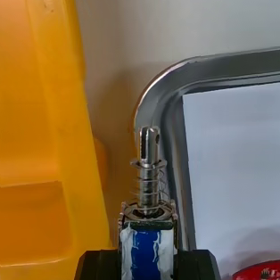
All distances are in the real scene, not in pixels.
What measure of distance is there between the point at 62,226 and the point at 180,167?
76mm

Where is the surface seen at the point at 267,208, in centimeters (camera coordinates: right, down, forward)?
(8.1, 4.3, 22.7)

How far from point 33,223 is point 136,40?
113 millimetres

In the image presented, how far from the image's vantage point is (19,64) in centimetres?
19.9

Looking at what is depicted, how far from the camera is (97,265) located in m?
0.098

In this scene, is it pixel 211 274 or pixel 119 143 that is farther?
pixel 119 143

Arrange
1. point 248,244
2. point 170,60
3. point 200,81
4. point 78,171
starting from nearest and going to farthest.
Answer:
point 78,171 < point 200,81 < point 170,60 < point 248,244

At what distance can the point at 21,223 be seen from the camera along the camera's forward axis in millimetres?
192

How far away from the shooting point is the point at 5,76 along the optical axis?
201 millimetres

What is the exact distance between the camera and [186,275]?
0.308 feet

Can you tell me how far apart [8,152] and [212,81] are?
5.13 inches

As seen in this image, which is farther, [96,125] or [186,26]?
[96,125]

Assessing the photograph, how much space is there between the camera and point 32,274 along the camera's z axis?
0.168 metres

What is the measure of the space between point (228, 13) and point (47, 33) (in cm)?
10.7

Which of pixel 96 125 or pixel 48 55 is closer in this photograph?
pixel 48 55

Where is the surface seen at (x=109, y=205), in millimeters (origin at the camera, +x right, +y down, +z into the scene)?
(-20, 41, 232)

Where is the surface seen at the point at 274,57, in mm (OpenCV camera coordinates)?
(67, -41, 168)

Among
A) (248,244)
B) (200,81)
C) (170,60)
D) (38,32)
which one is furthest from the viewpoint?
(248,244)

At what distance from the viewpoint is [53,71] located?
133 mm

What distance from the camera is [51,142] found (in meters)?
0.215

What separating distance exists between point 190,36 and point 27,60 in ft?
0.307

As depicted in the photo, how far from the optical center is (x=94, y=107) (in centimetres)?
21.0

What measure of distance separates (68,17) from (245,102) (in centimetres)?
12.0
